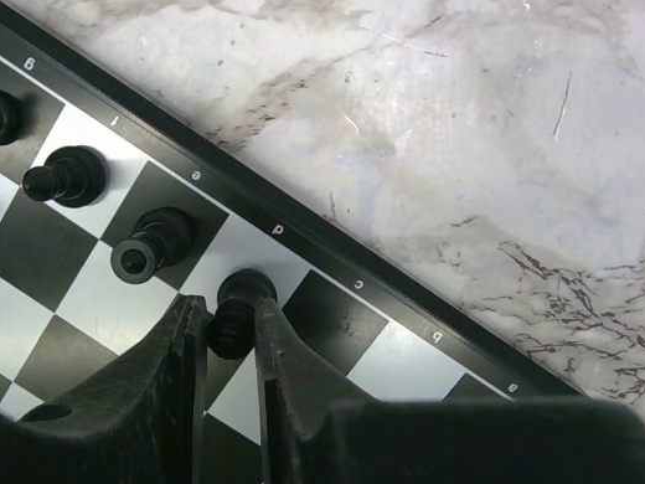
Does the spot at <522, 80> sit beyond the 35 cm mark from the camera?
no

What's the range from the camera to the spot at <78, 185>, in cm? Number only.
15.7

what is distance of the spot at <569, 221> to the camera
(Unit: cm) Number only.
19.7

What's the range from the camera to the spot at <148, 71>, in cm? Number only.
17.7

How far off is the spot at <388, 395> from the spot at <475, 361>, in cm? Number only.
3.1

